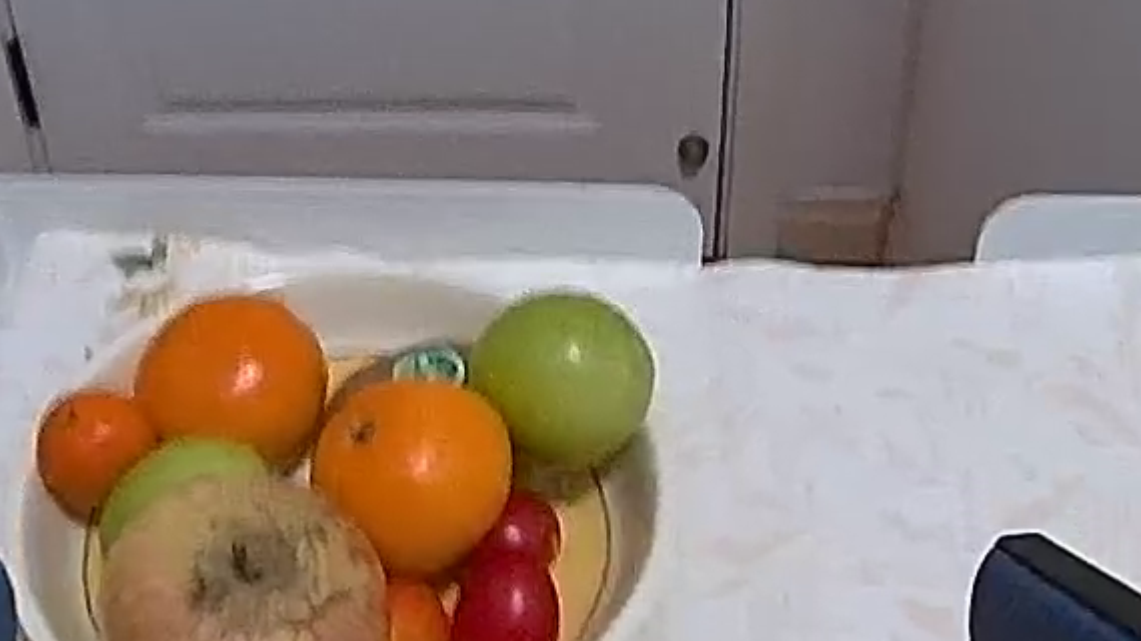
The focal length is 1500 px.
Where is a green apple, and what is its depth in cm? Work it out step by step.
Location: (559, 363)
Opposite edges: (502, 311), (630, 439)
Size in the image = sqrt((630 - 502)^2 + (439 - 311)^2) = 181 px
Actual size ≈ 5.2 cm
Distance = focal length * actual size / size in the image = 1500 * 5.2 / 181 = 43.1 cm
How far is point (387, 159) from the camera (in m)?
1.622
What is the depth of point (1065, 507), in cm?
45.5
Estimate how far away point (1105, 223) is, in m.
0.524
